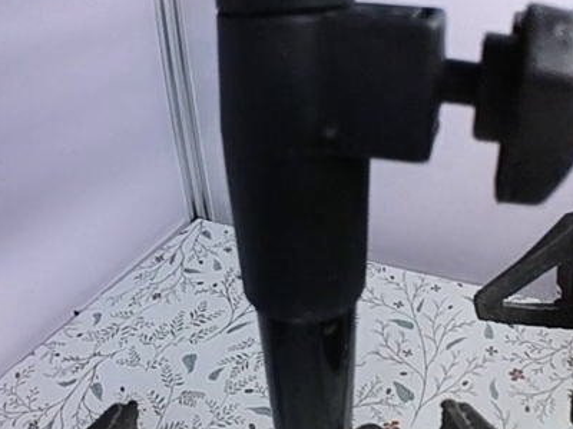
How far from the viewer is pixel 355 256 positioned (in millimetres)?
76

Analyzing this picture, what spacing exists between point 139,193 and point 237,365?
0.334 m

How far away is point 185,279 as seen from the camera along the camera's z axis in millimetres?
708

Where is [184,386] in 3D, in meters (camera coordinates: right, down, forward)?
(-0.118, 0.200, 0.534)

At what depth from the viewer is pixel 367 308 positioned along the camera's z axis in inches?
24.77

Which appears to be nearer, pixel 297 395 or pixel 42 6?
pixel 297 395

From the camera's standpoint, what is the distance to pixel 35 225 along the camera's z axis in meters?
0.579

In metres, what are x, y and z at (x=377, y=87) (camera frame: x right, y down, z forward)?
(0.011, -0.015, 0.058)

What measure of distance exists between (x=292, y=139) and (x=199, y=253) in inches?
28.26

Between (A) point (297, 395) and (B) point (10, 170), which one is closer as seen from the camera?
(A) point (297, 395)

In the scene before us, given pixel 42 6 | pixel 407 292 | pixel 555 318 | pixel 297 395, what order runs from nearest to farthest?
pixel 297 395 < pixel 555 318 < pixel 42 6 < pixel 407 292

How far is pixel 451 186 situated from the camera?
65.1 centimetres

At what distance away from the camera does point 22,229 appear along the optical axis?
1.836ft

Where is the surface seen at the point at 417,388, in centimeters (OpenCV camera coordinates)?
(14.4, 19.4, 50.6)

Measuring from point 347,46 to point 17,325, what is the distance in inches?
25.67

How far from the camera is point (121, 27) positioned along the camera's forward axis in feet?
2.111

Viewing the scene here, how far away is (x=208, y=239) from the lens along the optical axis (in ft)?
2.610

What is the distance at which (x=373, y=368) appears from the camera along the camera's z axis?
53.9cm

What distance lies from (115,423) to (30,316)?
0.601 meters

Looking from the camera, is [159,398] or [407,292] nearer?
[159,398]

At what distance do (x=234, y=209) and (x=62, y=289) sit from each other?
65.1 cm

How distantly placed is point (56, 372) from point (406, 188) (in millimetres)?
536

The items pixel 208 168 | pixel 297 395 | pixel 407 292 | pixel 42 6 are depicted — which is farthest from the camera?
pixel 208 168
